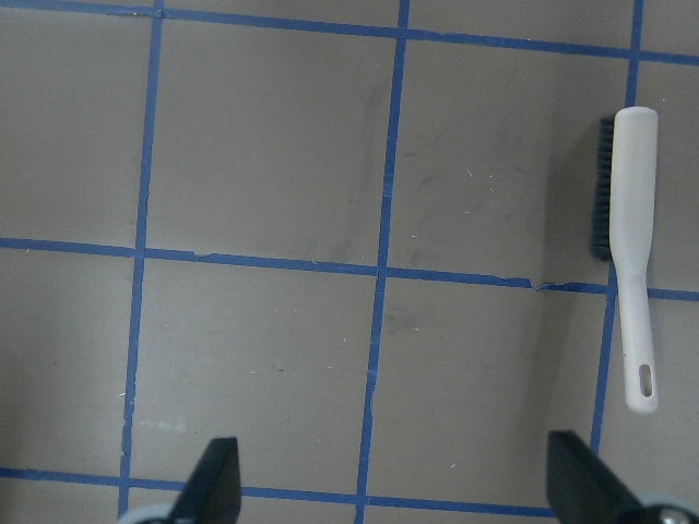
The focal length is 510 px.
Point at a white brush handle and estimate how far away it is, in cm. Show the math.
Pixel: (635, 146)
Opposite edges: (633, 107), (633, 409)
Span in the image = 409 − 107 = 302 px
Physical span ≈ 26.9 cm
Depth = focal length × physical span / span in the image = 510 × 26.9 / 302 = 45.4 cm
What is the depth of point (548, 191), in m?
0.510
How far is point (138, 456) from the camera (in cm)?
51.9
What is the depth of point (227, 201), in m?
0.507
